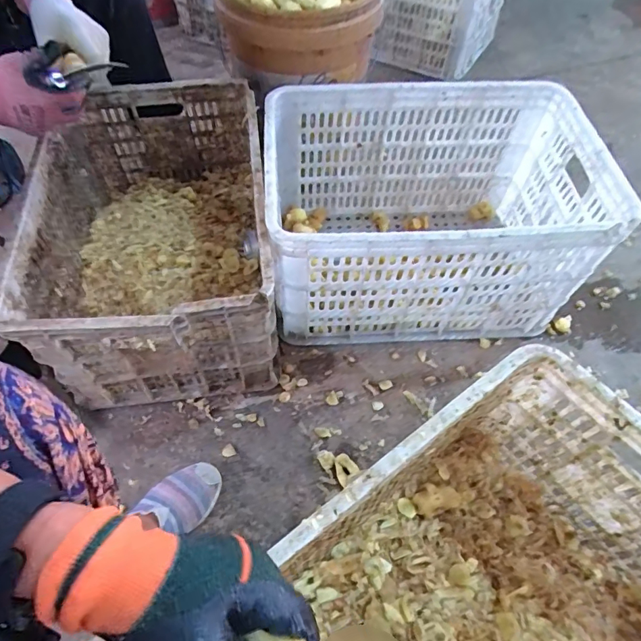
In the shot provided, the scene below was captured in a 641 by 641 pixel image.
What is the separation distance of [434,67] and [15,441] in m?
1.406

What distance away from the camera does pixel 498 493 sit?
640 millimetres

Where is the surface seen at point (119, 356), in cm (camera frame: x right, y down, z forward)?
(-27.8, 4.9, 60.6)

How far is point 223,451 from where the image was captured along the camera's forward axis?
706 millimetres

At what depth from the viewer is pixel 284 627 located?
22.8cm

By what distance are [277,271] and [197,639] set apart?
54.6 cm

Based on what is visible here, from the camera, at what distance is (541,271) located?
69.6 centimetres

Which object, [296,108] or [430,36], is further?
[430,36]

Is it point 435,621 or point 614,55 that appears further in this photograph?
point 614,55

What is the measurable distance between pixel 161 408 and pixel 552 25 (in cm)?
168.3

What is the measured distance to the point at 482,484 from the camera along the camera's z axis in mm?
633

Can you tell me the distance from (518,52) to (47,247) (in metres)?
1.470

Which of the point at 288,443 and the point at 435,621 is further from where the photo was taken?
the point at 288,443

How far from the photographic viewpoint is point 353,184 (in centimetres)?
96.0

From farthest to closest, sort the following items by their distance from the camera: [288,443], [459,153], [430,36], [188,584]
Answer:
[430,36], [459,153], [288,443], [188,584]

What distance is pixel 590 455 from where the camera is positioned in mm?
534

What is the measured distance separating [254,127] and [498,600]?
2.488 ft

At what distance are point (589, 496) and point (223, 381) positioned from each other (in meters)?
0.538

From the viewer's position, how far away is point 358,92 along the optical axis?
80.2cm

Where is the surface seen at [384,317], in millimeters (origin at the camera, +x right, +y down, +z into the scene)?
(109, -5, 774)

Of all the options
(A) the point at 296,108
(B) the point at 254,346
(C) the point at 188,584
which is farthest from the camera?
(A) the point at 296,108

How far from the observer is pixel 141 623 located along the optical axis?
0.638 ft

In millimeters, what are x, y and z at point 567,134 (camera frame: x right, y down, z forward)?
(417, -315, 791)
